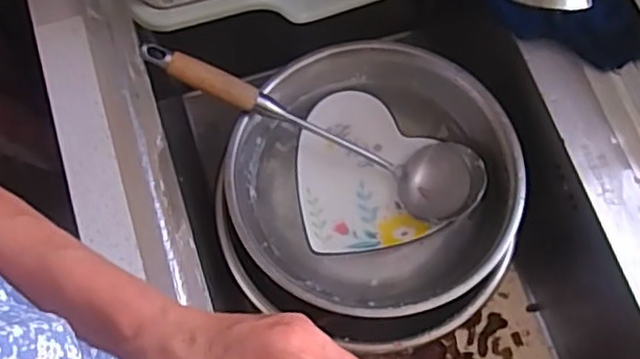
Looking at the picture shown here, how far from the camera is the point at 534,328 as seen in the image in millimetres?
758

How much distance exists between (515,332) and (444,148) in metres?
0.236

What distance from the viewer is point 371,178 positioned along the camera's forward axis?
710 millimetres

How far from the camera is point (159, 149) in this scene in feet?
1.974

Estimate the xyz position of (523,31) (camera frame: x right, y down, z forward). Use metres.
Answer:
(0.203, -0.148, 0.654)

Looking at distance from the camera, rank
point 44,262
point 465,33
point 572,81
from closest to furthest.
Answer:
1. point 44,262
2. point 572,81
3. point 465,33

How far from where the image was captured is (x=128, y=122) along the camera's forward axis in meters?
0.611

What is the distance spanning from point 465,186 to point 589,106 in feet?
0.477

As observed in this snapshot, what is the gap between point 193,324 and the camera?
1.073 ft

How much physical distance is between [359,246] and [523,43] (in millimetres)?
261

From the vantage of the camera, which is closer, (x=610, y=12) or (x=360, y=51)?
(x=610, y=12)

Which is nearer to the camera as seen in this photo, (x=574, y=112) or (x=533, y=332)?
(x=574, y=112)

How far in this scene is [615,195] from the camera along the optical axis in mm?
597

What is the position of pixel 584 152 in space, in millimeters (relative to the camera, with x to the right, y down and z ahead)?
(245, -25, 608)

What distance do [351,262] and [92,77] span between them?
0.316 m

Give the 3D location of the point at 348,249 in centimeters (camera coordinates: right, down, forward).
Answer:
(3.0, 7.3, 67.7)

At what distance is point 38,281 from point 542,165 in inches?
26.89

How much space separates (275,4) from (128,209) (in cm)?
23.7

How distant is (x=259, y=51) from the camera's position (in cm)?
89.4

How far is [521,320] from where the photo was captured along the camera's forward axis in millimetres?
759

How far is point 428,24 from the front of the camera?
2.811ft

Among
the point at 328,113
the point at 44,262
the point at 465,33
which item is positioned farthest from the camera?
the point at 465,33

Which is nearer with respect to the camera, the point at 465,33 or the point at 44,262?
the point at 44,262
